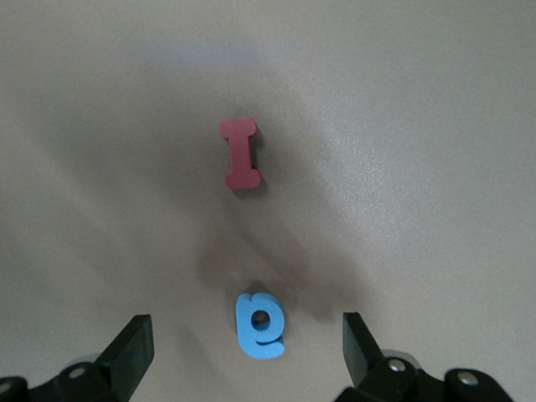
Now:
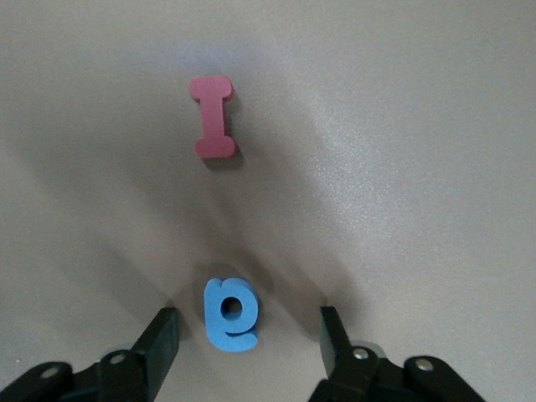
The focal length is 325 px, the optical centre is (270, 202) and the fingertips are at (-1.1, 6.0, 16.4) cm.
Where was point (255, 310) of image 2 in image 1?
[281, 321]
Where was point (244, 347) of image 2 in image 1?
[272, 355]
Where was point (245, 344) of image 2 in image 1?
[274, 352]
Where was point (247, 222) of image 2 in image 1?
[272, 242]
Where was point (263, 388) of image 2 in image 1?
[290, 390]
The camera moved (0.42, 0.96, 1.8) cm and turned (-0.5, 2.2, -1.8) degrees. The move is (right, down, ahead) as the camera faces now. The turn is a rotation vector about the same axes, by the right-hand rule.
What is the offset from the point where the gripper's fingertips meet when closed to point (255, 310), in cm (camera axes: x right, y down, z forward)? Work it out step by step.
In image 1: (281, 321)
Lens distortion: small
Corrected for the turn = (281, 321) rotated by (0.5, -2.2, 1.8) degrees = (265, 318)
Disparity in x = 265 - 255 = 10 px
Pixels from centre = 265 - 270 = -5 px
Depth = (focal length × move right - pixels from centre × move ahead) / disparity = (325 × 0.42 - (-5) × 1.8) / 10 = (136.5 - (-9)) / 10 = 145.5 / 10 = 14.6 cm
Right of the camera = (x - centre x) × depth / focal length = (255 - 270) × 14.6 / 325 = -0.7 cm
Down from the camera = (y - centre y) × depth / focal length = (310 - 202) × 14.6 / 325 = 4.9 cm
Offset = (right, down, depth) - fingertips = (-0.7, 4.9, 14.6) - (-1.1, 6.0, 16.4) = (0.4, -1.1, -1.8) cm
Would the fingertips close on that exact spot? maybe
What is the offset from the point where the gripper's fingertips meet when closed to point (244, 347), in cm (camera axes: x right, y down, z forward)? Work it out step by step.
In image 1: (272, 355)
Lens distortion: small
Corrected for the turn = (272, 355) rotated by (0.5, -2.2, 1.8) degrees = (255, 351)
Disparity in x = 255 - 244 = 11 px
Pixels from centre = 255 - 270 = -15 px
Depth = (focal length × move right - pixels from centre × move ahead) / disparity = (325 × 0.42 - (-15) × 1.8) / 11 = (136.5 - (-27)) / 11 = 163.5 / 11 = 14.9 cm
Right of the camera = (x - centre x) × depth / focal length = (244 - 270) × 14.9 / 325 = -1.2 cm
Down from the camera = (y - centre y) × depth / focal length = (347 - 202) × 14.9 / 325 = 6.6 cm
Offset = (right, down, depth) - fingertips = (-1.2, 6.6, 14.9) - (-1.1, 6.0, 16.4) = (-0.1, 0.6, -1.5) cm
Would the fingertips close on that exact spot? yes
